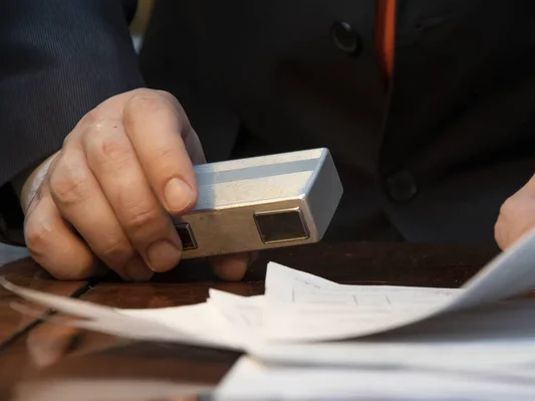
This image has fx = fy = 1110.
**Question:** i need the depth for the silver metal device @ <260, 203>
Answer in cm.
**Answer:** 51.3

